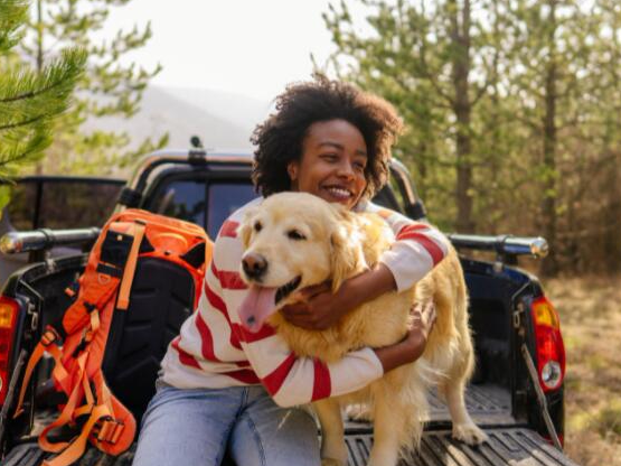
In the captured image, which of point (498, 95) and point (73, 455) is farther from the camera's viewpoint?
point (498, 95)

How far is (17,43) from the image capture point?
9.80 ft

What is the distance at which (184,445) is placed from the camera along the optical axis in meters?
2.03

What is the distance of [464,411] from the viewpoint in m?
2.72

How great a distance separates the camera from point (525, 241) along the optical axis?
9.86 feet

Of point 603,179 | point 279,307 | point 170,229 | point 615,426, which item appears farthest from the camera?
point 603,179

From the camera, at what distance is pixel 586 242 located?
49.9 feet

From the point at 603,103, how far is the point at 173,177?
12.4m

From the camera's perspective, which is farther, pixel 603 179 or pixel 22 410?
pixel 603 179

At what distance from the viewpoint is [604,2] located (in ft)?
36.0

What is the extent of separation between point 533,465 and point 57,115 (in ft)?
9.26

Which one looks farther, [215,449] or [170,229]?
[170,229]

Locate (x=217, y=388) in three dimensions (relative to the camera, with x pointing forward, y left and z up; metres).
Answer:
(2.26, 0.35, -0.58)

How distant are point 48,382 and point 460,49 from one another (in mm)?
8645

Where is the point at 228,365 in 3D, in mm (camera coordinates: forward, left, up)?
(2247, 305, -495)

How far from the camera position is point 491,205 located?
14782 millimetres

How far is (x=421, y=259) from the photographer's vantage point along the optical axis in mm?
2220

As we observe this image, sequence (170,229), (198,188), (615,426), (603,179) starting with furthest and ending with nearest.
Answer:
1. (603,179)
2. (615,426)
3. (198,188)
4. (170,229)

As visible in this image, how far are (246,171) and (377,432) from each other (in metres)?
2.06

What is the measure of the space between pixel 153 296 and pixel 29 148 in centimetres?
125

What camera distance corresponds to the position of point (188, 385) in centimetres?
225

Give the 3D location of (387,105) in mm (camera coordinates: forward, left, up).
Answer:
(2924, -372, 613)

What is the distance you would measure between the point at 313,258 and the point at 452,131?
29.5ft
